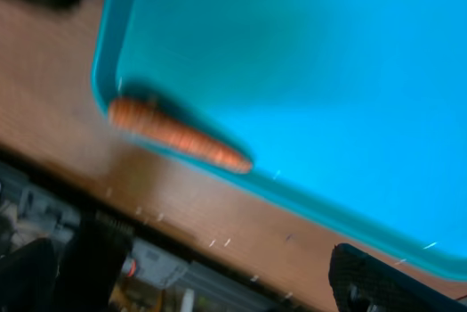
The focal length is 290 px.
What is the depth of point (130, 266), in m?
0.351
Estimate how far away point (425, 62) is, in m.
0.183
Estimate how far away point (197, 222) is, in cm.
31.8
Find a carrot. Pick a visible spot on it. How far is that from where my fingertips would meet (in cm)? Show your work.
Where the fingertips would meet: at (191, 254), depth ~ 9.5 cm
Carrot: at (132, 116), depth ~ 21.7 cm
Forward = object depth - fingertip depth = 21.7 - 9.5 = 12.2 cm
Right of the fingertips ~ -4.5 cm
Down from the fingertips ~ -6.1 cm
Total distance = sqrt(forward**2 + right**2 + down**2) = sqrt(12.2**2 + (-4.5)**2 + (-6.1)**2) = 14.4 cm
